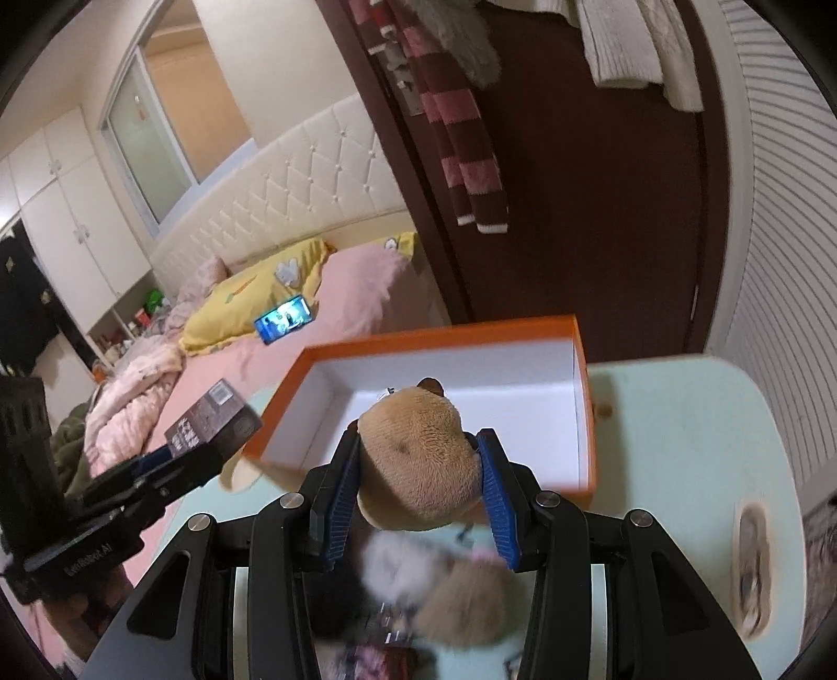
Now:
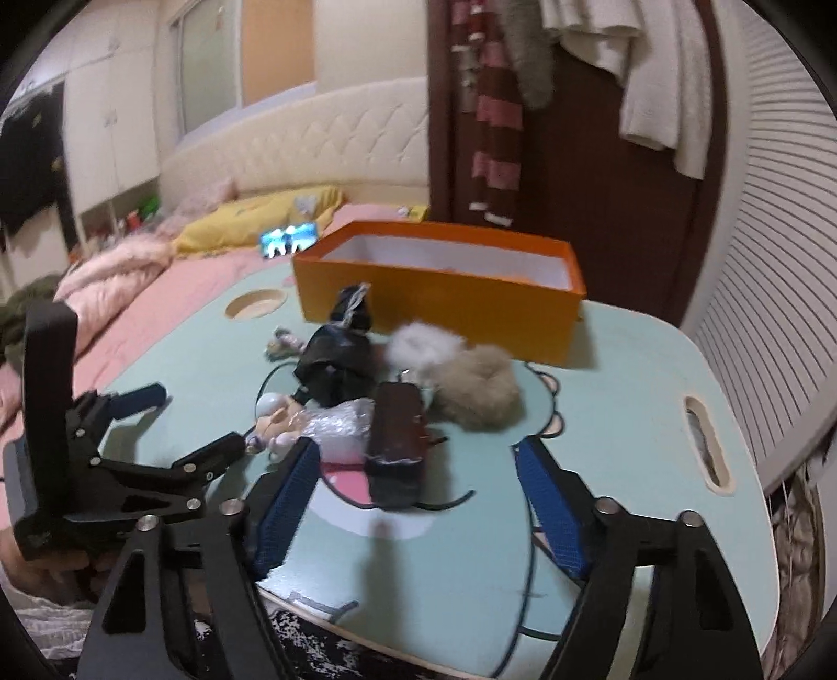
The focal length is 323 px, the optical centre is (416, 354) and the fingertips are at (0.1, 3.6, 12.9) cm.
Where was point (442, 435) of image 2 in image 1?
[430, 655]
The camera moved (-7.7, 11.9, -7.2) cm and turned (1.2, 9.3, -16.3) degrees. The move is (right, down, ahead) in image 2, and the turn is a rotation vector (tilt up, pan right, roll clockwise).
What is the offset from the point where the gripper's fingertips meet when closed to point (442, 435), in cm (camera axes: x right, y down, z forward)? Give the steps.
In image 1: (430, 655)
Lens distortion: too large to triangulate
Depth by eye ~ 19.1 cm
Right of the camera = (x - centre x) * depth / focal length = (442 - 416) * 19.1 / 323 = 1.5 cm
Down from the camera = (y - centre y) * depth / focal length = (435 - 354) * 19.1 / 323 = 4.8 cm
Offset = (right, down, depth) - fingertips = (1.5, 4.8, 19.1) - (0.1, 3.6, 12.9) = (1.4, 1.2, 6.2) cm
If I closed now, would that point be between the fingertips? no
